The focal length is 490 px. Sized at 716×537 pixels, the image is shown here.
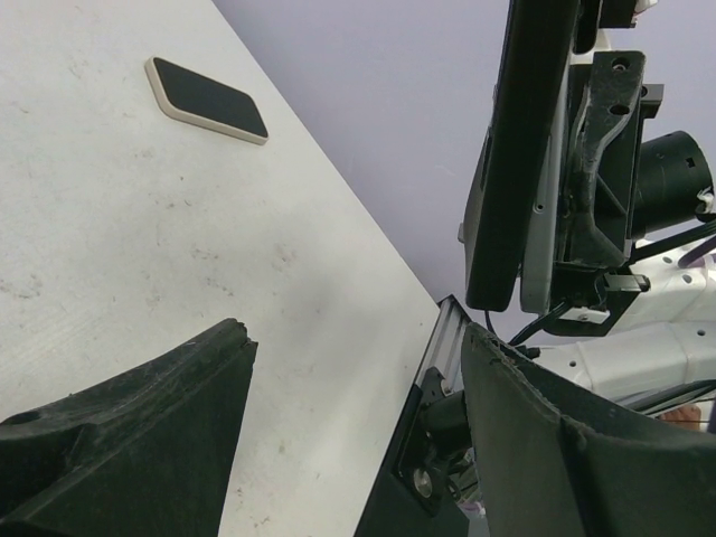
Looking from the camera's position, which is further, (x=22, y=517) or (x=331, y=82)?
(x=331, y=82)

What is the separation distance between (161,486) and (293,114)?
693 mm

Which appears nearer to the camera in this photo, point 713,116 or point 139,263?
point 139,263

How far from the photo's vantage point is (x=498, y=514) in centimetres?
10.2

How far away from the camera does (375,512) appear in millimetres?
431

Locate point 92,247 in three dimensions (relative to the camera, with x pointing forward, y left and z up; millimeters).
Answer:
(353, 192, 15)

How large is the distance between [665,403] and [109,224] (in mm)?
522

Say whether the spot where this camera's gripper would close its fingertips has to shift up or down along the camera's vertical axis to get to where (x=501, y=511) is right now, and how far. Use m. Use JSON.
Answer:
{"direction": "down", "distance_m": 0.032}

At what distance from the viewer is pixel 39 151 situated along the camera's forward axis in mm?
360

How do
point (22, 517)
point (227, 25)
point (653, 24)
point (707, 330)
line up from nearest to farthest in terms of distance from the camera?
point (22, 517), point (707, 330), point (653, 24), point (227, 25)

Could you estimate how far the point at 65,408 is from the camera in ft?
0.267

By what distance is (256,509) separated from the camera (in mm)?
346

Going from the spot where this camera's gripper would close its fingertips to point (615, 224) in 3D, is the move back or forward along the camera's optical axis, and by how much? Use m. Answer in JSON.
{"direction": "forward", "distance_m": 0.064}

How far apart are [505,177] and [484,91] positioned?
0.639 m

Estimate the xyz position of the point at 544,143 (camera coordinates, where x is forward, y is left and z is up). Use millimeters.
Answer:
(109, -43, 28)

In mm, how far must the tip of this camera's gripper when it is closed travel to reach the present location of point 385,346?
452

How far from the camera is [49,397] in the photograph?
281 mm

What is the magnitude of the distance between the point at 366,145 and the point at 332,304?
0.322 m

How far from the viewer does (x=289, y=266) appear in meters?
0.524

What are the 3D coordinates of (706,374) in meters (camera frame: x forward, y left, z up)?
(0.427, -0.317, -0.096)

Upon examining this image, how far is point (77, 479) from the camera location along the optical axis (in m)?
0.064

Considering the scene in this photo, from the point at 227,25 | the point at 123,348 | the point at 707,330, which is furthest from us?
the point at 227,25

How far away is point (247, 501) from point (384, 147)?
0.563 m

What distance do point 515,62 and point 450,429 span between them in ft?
1.572

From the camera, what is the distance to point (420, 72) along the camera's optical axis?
2.323 ft

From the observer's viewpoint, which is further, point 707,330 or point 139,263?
point 707,330

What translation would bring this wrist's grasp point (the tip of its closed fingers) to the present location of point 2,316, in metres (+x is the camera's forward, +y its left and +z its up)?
(0.135, 0.205, -0.009)
